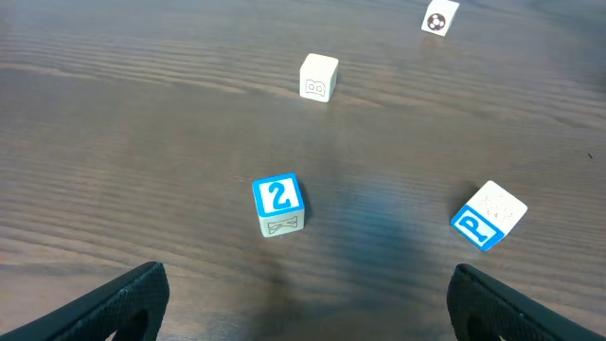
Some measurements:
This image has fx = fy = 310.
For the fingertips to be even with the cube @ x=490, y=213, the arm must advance 3.8 in.
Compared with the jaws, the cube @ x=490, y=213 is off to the right.
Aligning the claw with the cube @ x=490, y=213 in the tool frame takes 4.8 in right and 1.6 in down.
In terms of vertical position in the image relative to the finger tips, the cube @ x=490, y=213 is further up.
